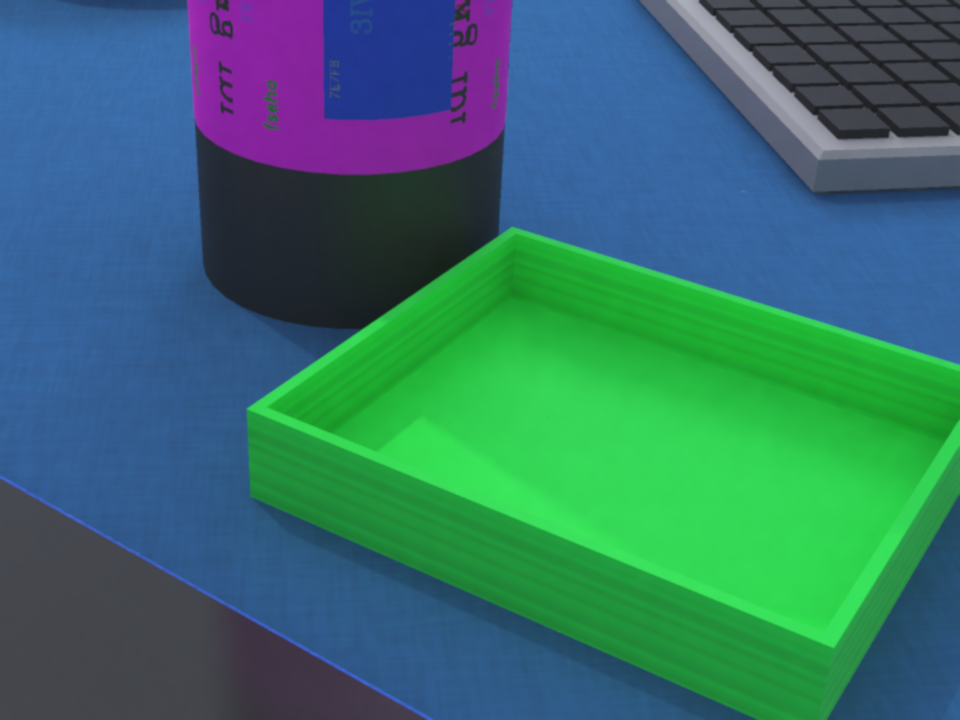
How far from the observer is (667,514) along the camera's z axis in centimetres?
28.9

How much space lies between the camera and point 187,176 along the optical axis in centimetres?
42.2

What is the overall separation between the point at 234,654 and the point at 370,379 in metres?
0.086

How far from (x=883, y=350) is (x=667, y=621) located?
97 mm

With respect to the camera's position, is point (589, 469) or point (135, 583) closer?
point (135, 583)

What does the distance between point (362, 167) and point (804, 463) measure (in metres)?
0.116

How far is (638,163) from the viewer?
44.5cm

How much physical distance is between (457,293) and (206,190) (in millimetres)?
68

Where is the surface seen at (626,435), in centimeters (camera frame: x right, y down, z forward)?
(3.1, 1.6, 31.2)

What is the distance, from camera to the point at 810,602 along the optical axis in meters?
0.268

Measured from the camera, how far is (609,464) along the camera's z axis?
0.302 meters

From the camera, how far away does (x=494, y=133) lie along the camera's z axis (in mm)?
351

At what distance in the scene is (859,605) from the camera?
0.240 metres

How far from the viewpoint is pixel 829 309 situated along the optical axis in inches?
14.60

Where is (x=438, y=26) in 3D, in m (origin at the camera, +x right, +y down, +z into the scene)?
(-0.009, -0.072, 0.320)

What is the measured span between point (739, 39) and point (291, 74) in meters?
0.229

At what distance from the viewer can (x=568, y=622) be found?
260 millimetres

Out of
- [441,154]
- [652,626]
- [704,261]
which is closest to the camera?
[652,626]

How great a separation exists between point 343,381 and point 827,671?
118 millimetres

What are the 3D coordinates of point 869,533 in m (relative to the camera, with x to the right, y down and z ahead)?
(0.076, 0.034, 0.286)

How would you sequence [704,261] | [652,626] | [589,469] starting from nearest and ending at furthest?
[652,626]
[589,469]
[704,261]

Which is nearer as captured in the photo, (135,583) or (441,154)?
(135,583)
